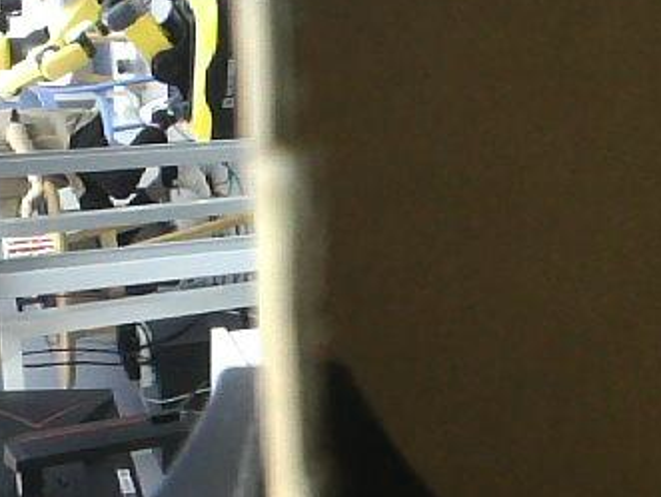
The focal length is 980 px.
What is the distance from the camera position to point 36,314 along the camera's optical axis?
188.0 centimetres

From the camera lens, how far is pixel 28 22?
3.42 metres

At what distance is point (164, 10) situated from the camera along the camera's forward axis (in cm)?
340.1

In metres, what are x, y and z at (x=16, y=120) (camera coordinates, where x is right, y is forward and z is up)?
(-1.148, 3.547, 0.468)

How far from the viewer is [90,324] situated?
1.91 meters

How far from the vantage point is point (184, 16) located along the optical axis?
3.39 meters

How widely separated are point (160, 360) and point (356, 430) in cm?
233.6

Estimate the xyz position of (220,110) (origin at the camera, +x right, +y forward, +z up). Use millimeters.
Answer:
(-365, 3240, 458)

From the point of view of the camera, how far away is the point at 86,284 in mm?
1830

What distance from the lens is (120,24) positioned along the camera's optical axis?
3.35 meters

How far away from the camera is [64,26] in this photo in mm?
3336

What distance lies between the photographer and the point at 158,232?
9.193 feet

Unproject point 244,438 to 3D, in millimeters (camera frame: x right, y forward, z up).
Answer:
(-8, 98, -18)

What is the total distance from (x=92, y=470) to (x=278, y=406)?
1.59 meters
